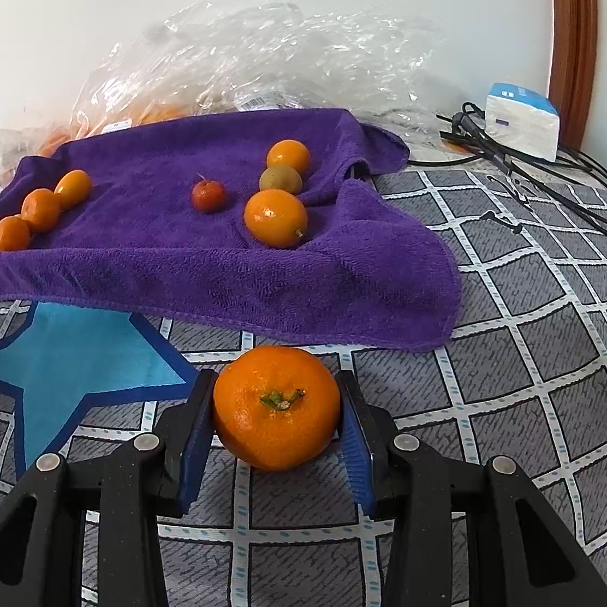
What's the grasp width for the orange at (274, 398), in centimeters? My estimate is 3.8 centimeters.
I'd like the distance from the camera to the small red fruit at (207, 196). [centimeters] It's about 21.2 centimeters away.
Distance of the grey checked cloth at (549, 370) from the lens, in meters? Somewhere near 0.112 meters.
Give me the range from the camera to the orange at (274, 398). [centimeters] I'd say 9.3 centimeters.
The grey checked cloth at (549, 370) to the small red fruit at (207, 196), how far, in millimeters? It's about 220 millimeters.
